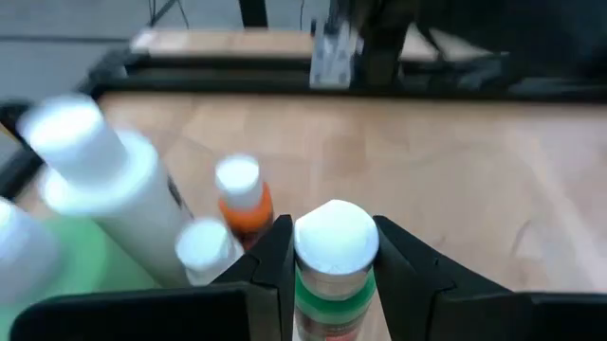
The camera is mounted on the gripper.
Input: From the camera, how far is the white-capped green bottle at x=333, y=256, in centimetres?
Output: 8.6
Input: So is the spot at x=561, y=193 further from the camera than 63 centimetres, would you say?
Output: no
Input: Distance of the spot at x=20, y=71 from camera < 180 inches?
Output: yes
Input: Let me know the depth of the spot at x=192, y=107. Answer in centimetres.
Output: 40.3
